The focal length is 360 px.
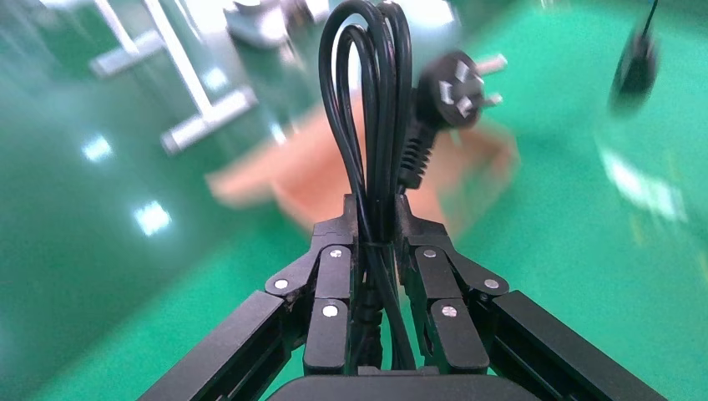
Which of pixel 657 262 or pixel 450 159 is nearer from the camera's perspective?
pixel 657 262

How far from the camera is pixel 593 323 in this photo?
1.189ft

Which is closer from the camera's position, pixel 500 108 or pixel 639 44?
pixel 639 44

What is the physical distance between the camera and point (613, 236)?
1.355 feet

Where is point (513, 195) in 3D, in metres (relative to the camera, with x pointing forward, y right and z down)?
(0.458, 0.201, -0.011)

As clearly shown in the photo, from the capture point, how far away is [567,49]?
0.617 m

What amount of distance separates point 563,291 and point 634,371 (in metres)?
0.089

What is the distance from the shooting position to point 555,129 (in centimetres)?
51.5

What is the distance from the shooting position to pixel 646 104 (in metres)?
0.524

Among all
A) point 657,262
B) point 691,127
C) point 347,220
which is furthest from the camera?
point 691,127

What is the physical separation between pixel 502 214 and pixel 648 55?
0.744 ft

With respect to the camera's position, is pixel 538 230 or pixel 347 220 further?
pixel 538 230

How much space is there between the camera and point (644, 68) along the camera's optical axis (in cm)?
39.1

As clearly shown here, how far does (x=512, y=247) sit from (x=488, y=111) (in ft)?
0.763

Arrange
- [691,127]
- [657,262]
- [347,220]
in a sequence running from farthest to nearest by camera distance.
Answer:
[691,127] > [657,262] > [347,220]

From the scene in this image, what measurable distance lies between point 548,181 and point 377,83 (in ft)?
1.323

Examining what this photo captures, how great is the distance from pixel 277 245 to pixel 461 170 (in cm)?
26.0

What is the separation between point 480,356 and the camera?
8.3 centimetres

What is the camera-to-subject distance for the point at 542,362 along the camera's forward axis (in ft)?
0.291

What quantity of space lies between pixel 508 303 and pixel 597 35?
2.406 feet

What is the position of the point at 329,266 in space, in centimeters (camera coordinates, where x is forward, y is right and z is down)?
(11.4, -0.8, 1.9)

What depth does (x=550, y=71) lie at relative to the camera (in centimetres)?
58.9

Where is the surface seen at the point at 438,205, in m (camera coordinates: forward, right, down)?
(0.458, 0.105, 0.000)
